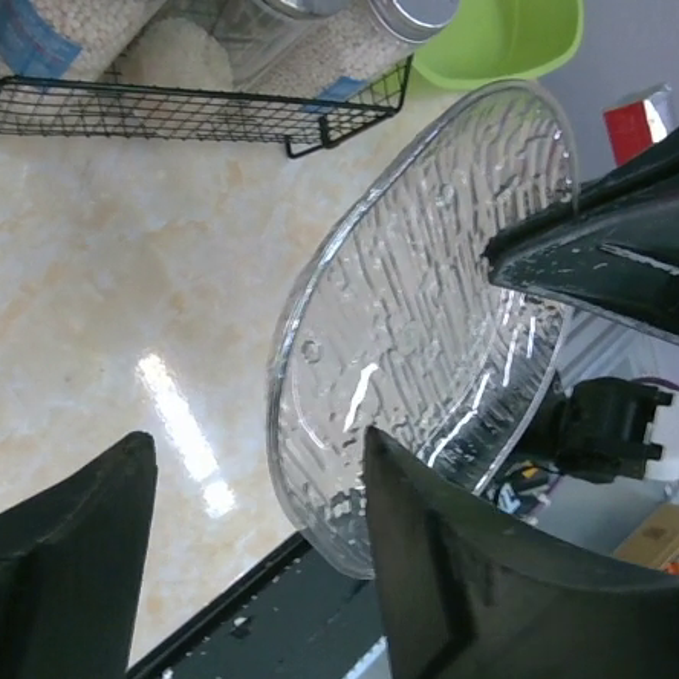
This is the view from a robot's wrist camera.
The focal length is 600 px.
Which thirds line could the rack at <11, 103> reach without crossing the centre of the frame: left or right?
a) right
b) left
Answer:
b
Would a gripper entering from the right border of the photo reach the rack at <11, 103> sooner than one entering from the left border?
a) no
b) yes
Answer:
a
